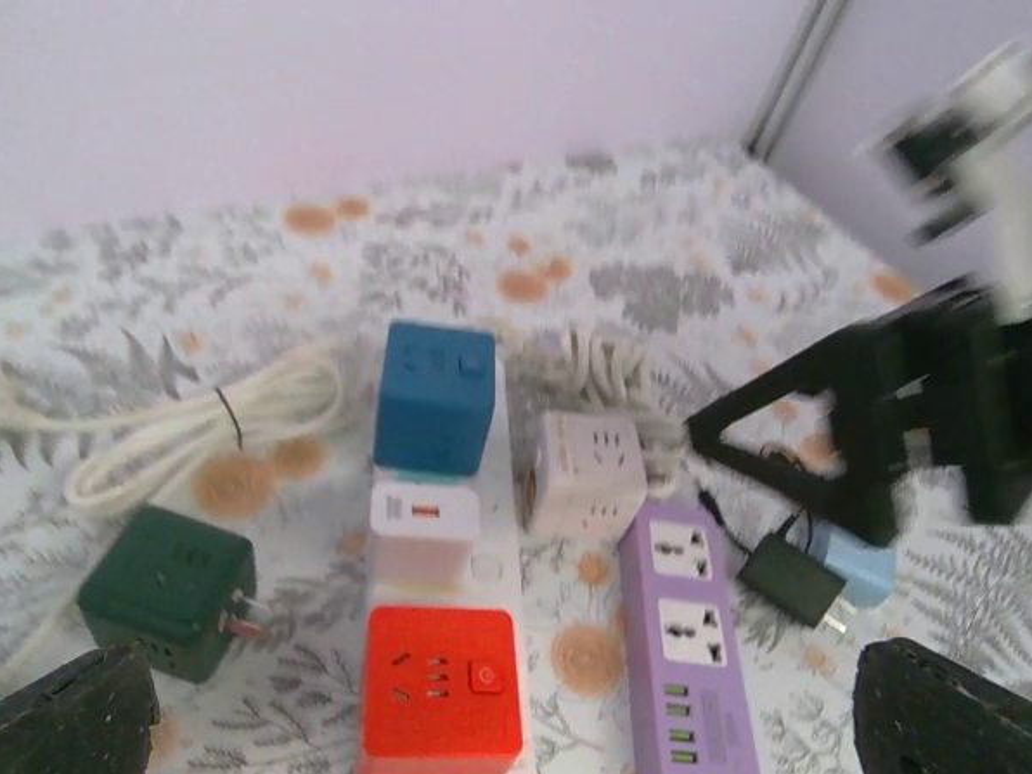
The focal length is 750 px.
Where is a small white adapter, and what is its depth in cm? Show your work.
Location: (423, 525)
Edges: (371, 529), (476, 535)
Size in pixels = √((476 - 371)² + (535 - 529)²) = 105 px
Physical size ≈ 4.8 cm
Distance from the camera = focal length · physical size / size in pixels = 750 · 4.8 / 105 = 34.3 cm
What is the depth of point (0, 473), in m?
0.410
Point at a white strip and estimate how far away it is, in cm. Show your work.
Location: (504, 580)
Edges: (371, 596), (522, 596)
Size in pixels = 522 - 371 = 151 px
Physical size ≈ 7.6 cm
Distance from the camera = focal length · physical size / size in pixels = 750 · 7.6 / 151 = 37.7 cm
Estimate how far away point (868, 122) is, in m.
0.755
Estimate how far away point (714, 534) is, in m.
0.431
